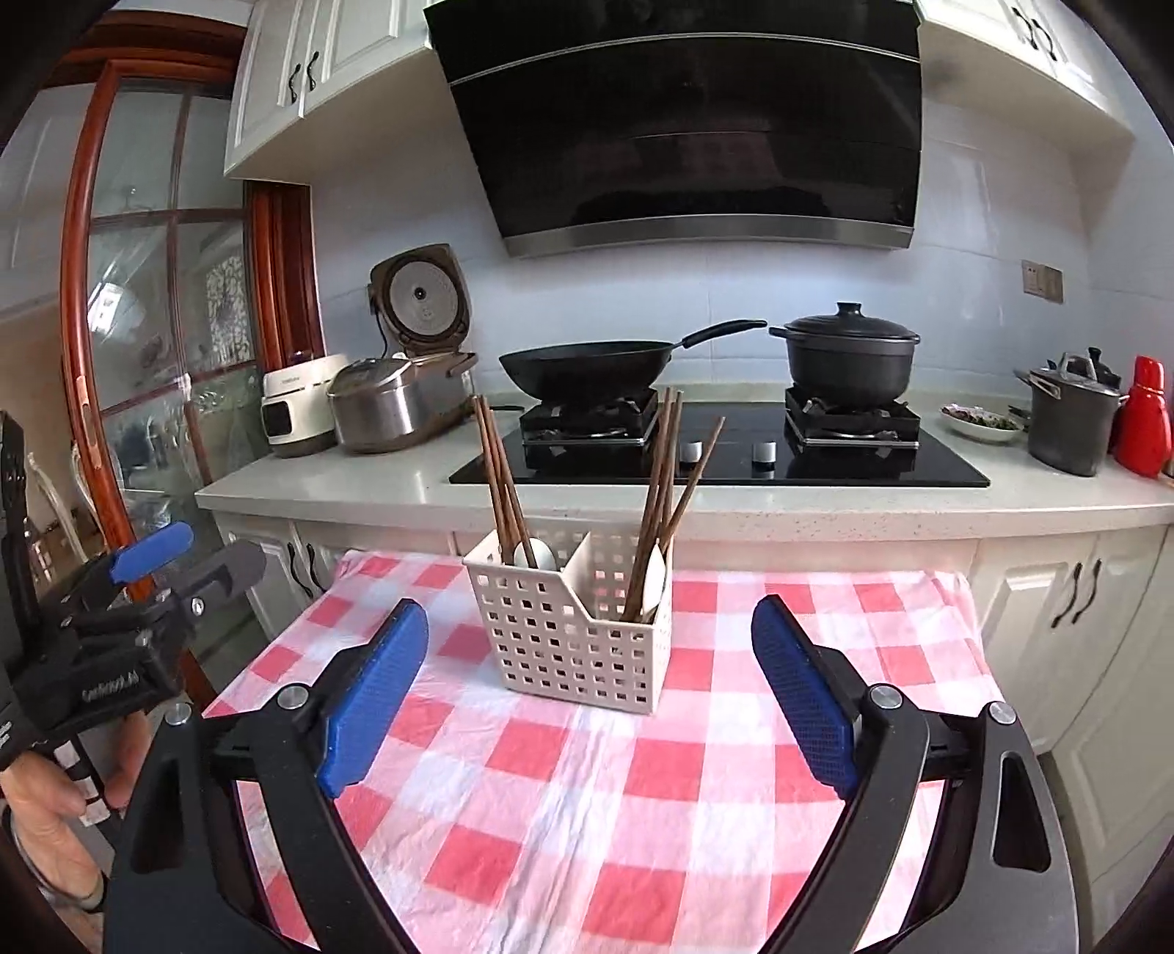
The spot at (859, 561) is 0.7 in above the tabletop.
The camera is 12.4 in above the tabletop.
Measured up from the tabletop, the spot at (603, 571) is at 3.9 in.
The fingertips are 9.2 in off the tabletop.
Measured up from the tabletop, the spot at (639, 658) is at 2.9 in.
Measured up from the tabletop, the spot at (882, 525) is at 3.0 in.
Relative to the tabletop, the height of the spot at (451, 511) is 3.3 in.
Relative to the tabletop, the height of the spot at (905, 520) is 3.2 in.
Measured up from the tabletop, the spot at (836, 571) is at 0.0 in.
